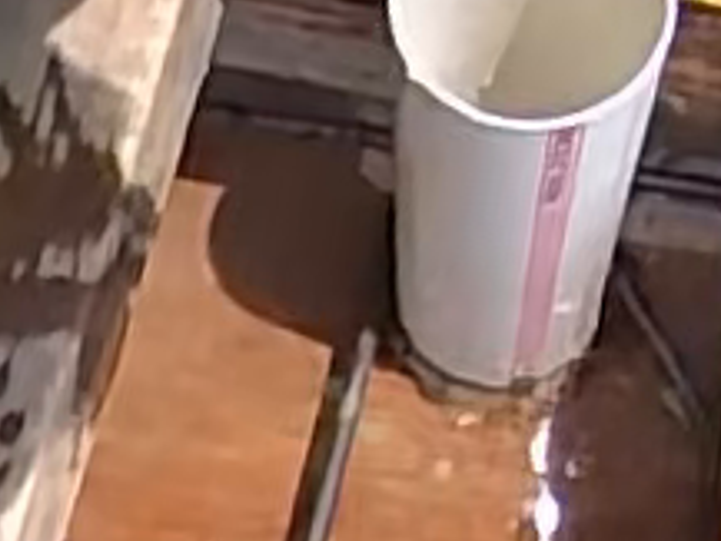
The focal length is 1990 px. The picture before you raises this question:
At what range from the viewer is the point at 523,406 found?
34.30 inches

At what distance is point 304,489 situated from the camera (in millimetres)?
857

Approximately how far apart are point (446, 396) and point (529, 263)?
0.156m

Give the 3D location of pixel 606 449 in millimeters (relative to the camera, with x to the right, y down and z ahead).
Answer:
(109, 79, 875)

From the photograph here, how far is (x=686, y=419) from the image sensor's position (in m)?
0.847

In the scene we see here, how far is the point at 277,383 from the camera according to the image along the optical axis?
87.9cm

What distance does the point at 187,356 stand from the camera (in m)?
0.891

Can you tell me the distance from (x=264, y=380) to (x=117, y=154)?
25.5cm

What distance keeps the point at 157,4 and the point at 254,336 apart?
0.258 meters

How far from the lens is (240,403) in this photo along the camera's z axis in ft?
2.880

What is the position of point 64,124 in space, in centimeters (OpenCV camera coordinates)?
(-9.6, -4.7, 64.7)

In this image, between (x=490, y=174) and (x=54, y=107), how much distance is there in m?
0.145

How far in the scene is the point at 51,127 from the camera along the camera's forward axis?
647mm

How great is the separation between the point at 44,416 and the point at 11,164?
0.283ft

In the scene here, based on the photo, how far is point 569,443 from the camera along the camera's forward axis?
0.871m

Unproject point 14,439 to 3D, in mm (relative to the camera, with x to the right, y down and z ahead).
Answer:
(-106, 52, 609)

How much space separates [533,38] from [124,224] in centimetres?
18.0

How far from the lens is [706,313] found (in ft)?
2.801
